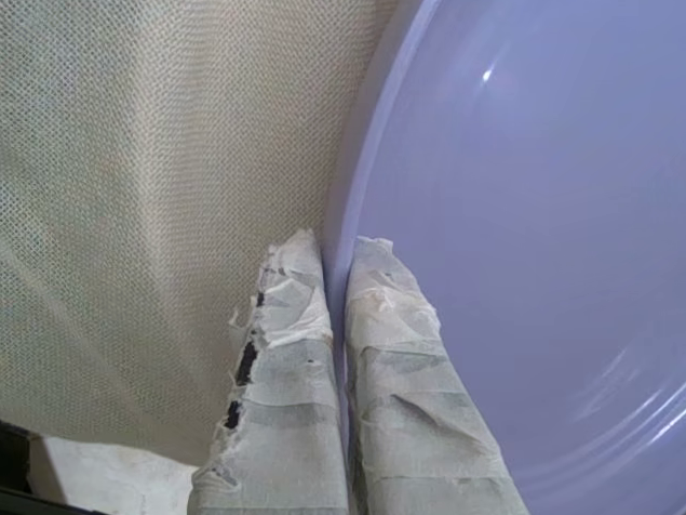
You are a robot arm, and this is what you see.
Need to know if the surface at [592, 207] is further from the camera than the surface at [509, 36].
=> yep
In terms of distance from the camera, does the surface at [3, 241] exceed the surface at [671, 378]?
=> nope
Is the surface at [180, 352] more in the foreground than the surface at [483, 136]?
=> yep
